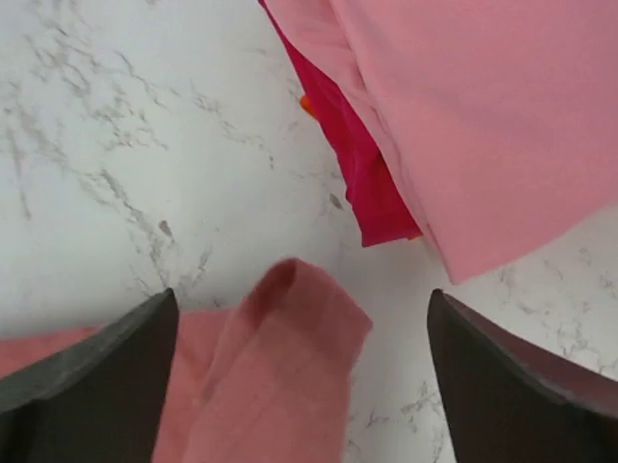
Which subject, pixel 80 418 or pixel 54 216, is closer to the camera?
pixel 80 418

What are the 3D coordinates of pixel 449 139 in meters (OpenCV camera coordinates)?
(0.073, -0.048, 0.272)

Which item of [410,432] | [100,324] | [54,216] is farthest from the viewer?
[54,216]

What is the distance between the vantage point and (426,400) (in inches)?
13.09

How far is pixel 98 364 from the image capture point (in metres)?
0.094

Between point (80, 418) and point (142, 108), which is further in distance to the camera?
point (142, 108)

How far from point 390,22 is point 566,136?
0.110m

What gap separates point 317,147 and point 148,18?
7.12 inches

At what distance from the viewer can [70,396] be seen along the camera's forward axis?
0.083 m

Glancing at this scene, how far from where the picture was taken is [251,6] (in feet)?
1.311

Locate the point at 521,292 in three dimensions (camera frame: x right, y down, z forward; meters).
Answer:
(0.135, 0.039, 0.330)

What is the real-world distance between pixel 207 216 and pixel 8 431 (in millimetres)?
320

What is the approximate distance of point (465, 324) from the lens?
116 millimetres

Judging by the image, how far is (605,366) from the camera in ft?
1.030

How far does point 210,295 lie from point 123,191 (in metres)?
0.108

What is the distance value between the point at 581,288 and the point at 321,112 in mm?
201

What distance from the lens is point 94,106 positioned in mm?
417

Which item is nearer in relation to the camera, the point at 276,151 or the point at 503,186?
the point at 503,186

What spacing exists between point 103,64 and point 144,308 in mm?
353

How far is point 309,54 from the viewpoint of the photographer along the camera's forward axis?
30.1cm

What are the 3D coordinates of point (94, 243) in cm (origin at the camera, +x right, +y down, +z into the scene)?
(-16.5, 0.9, 39.9)

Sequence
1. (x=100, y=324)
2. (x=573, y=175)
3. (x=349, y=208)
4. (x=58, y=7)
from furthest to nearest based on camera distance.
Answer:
(x=58, y=7)
(x=100, y=324)
(x=349, y=208)
(x=573, y=175)

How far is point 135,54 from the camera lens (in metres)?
0.415
